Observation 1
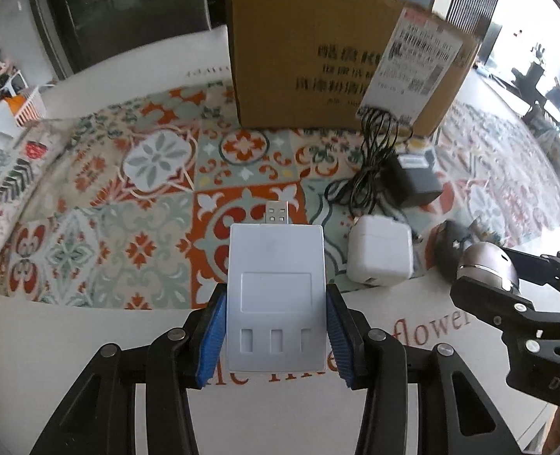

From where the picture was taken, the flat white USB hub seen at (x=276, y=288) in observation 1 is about 11.0 cm away.
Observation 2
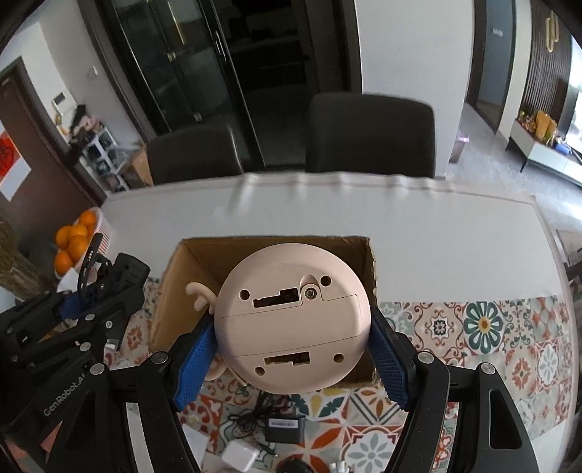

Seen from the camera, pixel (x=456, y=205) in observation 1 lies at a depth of 20.7 cm.
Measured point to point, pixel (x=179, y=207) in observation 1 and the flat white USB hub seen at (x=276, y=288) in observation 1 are 12.5 cm apart.
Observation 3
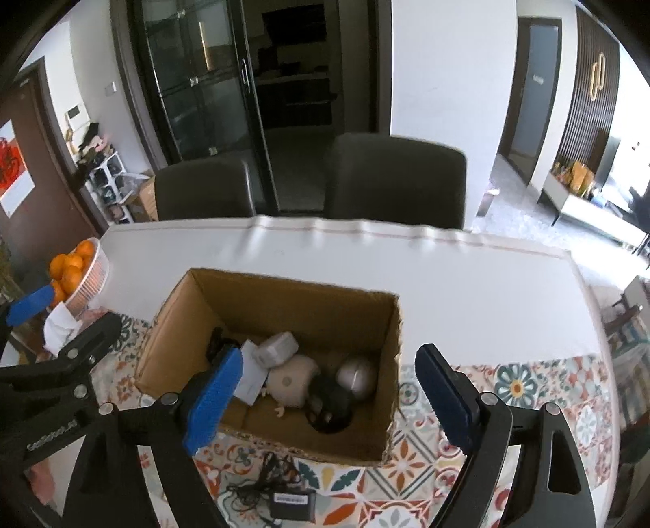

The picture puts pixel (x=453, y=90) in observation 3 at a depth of 80.4 cm.
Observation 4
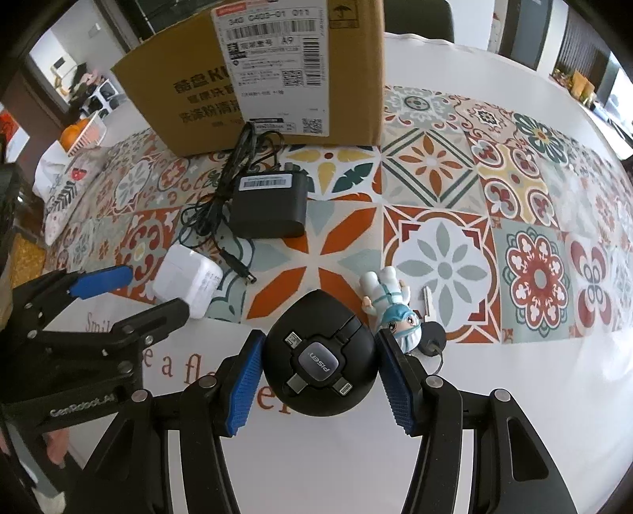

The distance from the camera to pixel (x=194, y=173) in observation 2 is 65.3 cm.
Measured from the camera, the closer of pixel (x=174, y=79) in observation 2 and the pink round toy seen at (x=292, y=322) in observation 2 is the pink round toy seen at (x=292, y=322) in observation 2.
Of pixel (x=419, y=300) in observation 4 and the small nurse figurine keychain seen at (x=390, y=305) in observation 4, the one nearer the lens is the small nurse figurine keychain seen at (x=390, y=305) in observation 4.
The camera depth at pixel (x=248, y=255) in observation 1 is 11.5 cm.
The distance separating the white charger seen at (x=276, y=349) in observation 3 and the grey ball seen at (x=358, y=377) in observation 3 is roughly 10.6 cm.
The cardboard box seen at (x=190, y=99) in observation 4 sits 15.1 cm from the camera.
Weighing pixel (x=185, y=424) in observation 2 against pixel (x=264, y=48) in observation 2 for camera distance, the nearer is pixel (x=185, y=424) in observation 2.
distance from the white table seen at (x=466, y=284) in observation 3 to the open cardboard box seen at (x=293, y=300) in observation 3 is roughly 32.0 cm
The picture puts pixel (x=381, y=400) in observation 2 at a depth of 25.1 cm.
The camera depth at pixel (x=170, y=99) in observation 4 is 14.7 cm.
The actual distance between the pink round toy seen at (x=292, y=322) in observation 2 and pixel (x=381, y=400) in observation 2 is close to 28.1 cm.
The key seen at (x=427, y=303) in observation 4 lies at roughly 14.7 cm from the camera.
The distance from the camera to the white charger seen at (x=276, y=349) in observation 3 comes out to 29.7 cm.
